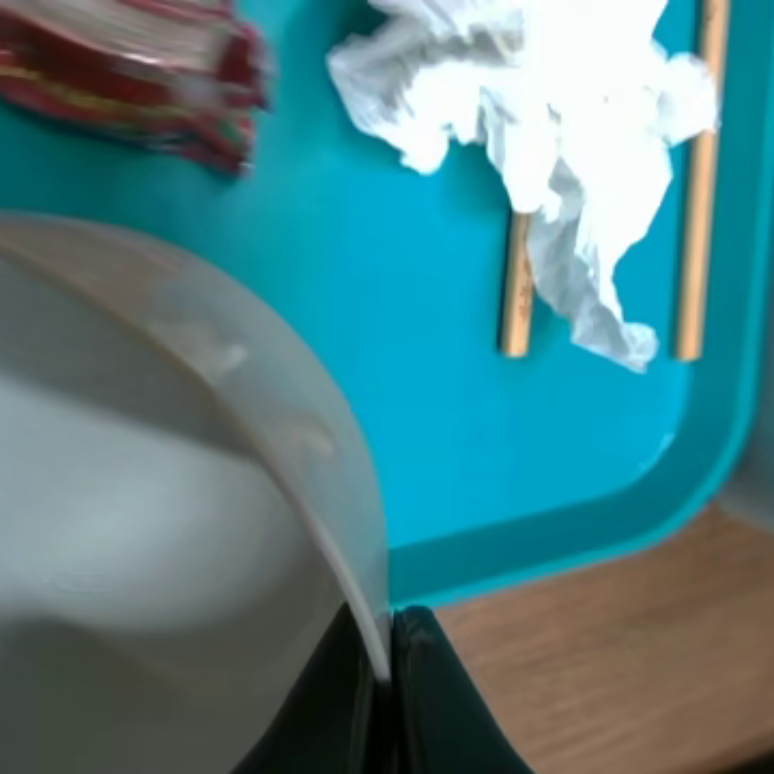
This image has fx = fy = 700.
How far to the side of the end effector does the teal tray at (553, 454) lie? Answer: 0.054 m right
Moving forward 0.2 m along where it's aimed, does the hand stay short of the teal tray at (553, 454)? Answer: no
